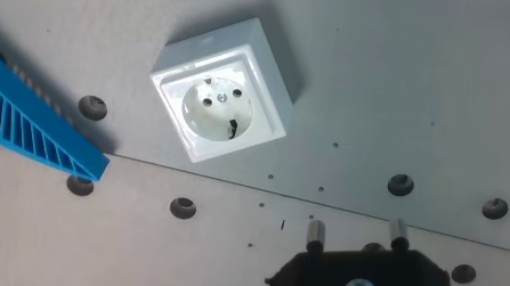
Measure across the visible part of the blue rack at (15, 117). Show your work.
True size ~ 3.4 cm
Opposite edges: (4, 145), (44, 102)
Size in pixels = sqrt((44 - 4)**2 + (145 - 102)**2) = 59 px
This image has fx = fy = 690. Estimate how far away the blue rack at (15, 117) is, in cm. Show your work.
Depth = focal length * true size / size in pixels = 690 * 3.4 / 59 = 39.8 cm
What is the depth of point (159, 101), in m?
0.44
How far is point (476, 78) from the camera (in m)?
0.44
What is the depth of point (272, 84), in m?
0.41
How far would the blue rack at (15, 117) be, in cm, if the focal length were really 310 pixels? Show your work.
Depth = focal length * true size / size in pixels = 310 * 3.4 / 59 = 17.9 cm
